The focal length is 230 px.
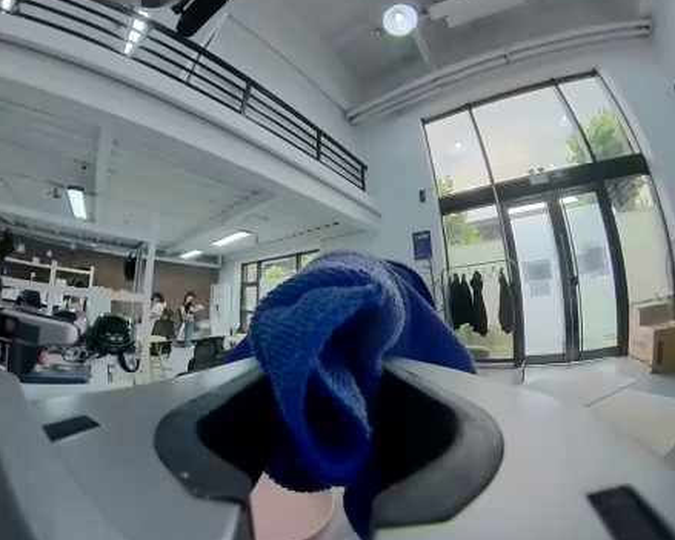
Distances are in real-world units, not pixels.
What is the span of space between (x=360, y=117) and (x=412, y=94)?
1.132 m

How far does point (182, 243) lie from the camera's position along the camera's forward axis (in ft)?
15.108

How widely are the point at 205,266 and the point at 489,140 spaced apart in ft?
24.110

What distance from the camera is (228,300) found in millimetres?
6281

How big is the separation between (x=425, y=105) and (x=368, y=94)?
53.30 inches

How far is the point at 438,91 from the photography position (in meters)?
3.238

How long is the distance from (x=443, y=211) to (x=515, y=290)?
5.381 feet

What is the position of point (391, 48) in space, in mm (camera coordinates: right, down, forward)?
(1083, -4216, 3248)

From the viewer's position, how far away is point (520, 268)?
2892 millimetres

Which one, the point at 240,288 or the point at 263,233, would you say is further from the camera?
the point at 240,288

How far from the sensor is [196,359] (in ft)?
5.078

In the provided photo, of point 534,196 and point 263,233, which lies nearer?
point 534,196

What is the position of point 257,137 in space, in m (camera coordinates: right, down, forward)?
(-0.755, -1.235, 1.899)

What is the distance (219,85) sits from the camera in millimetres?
1821

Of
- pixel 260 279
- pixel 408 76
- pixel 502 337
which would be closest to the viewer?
pixel 502 337

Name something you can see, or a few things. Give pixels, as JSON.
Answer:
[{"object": "cloth", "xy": [334, 360]}, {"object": "plate", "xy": [291, 522]}]

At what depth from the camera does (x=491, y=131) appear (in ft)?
10.151

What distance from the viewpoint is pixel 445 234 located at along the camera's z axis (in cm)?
350.6
